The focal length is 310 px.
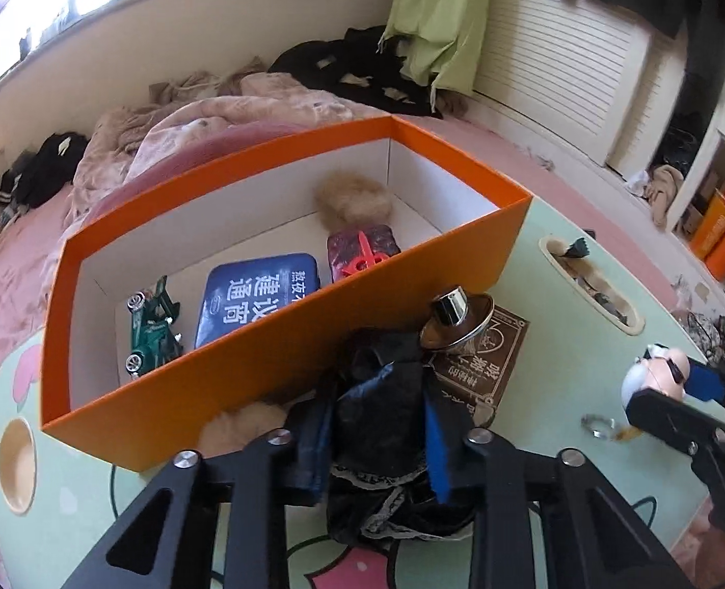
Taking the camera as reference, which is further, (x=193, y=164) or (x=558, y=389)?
(x=193, y=164)

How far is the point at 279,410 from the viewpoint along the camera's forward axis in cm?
11.2

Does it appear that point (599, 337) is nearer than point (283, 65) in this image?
Yes

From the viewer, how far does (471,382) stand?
4.89 inches

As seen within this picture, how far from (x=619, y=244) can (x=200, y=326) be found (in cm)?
79.5

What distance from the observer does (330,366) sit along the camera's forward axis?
13.0cm

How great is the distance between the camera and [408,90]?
965 mm

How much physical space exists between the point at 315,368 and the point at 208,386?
4.6cm

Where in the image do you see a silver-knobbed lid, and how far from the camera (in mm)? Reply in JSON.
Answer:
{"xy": [459, 319], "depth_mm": 122}

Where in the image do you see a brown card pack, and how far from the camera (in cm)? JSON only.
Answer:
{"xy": [484, 360], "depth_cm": 13.1}

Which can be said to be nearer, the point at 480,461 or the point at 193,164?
the point at 480,461

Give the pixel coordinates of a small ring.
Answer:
[599,426]

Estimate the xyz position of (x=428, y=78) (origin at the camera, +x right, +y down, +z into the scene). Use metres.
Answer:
(0.208, -0.711, 0.835)

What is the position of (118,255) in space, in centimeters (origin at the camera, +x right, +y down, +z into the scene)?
(-15.4, -2.5, 15.3)

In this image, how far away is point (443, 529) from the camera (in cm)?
8.6

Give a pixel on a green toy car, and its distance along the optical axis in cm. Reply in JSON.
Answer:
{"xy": [153, 329], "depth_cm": 13.4}

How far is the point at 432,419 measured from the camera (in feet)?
0.282

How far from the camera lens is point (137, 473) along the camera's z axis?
0.110 m

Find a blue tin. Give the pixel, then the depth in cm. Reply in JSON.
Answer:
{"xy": [260, 289], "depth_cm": 15.0}

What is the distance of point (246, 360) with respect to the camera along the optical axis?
0.095 meters

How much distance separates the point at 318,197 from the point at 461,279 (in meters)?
0.118

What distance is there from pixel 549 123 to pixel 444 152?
829 mm

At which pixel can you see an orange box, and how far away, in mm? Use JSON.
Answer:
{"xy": [255, 365], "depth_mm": 100}
